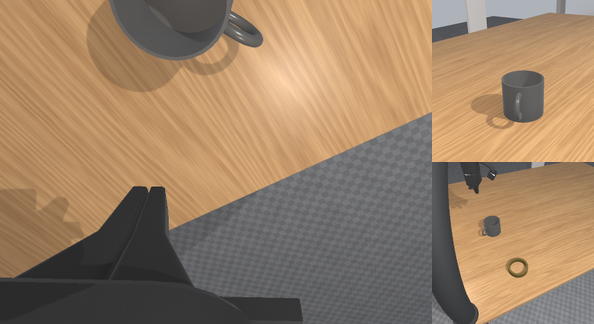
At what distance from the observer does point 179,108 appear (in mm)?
386

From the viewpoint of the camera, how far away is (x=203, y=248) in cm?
167.4

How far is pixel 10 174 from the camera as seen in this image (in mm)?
470

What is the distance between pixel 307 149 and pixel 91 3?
287 mm

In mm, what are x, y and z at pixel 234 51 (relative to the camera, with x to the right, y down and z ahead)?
(19, -117, 340)

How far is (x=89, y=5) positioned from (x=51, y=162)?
21.8 centimetres

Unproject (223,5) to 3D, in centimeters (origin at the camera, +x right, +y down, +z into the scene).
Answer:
(0.7, -15.2, 31.1)

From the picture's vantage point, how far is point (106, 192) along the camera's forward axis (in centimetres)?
47.4

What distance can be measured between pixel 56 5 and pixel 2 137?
0.644 ft

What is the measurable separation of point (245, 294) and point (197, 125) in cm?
167.6

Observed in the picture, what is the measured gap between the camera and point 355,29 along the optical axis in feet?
1.035

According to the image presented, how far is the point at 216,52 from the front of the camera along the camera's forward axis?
343mm

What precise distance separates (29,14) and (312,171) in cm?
117.9

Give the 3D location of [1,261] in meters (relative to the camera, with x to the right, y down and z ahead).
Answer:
(-0.361, 0.167, 0.588)

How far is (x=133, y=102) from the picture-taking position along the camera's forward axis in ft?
1.270

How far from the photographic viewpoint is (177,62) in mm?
353

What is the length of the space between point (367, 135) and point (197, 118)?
205 millimetres

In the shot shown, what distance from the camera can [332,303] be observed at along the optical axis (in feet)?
6.091
